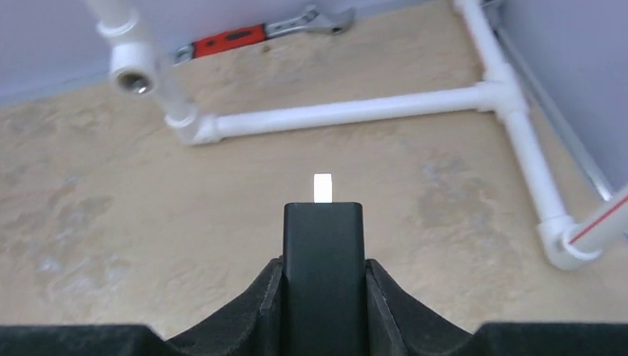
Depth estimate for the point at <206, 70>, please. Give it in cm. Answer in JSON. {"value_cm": 55.0}
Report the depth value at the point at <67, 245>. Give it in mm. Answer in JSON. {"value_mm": 445}
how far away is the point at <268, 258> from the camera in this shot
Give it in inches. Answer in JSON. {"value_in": 16.5}
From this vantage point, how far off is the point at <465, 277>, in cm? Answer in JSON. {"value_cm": 39.2}
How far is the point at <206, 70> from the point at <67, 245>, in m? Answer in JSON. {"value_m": 0.265}
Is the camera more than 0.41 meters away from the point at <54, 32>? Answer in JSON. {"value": true}
